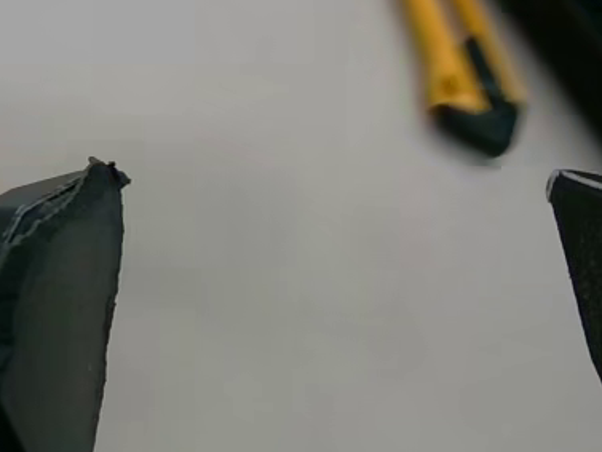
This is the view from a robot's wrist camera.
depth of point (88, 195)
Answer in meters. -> Around 0.083 meters
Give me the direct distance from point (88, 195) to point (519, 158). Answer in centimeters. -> Around 17.6 centimeters
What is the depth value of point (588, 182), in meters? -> Around 0.088 meters
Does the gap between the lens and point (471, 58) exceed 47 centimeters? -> No
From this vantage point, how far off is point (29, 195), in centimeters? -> Around 7.5 centimeters
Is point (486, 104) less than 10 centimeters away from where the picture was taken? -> No
